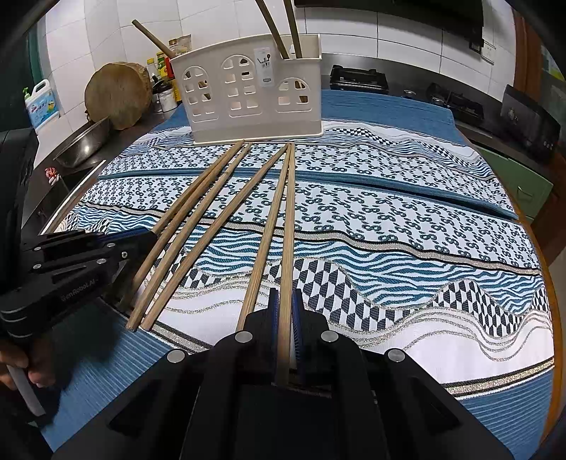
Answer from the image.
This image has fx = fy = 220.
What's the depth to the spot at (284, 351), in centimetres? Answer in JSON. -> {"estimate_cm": 10.6}
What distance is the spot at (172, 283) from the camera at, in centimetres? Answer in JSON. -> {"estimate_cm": 14.2}
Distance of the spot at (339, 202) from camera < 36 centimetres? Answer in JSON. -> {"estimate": true}
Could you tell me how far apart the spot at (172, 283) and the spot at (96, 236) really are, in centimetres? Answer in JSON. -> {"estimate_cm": 8.1}
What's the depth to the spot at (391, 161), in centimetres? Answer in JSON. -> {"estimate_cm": 21.0}
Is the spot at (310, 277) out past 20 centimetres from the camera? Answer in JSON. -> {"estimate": false}
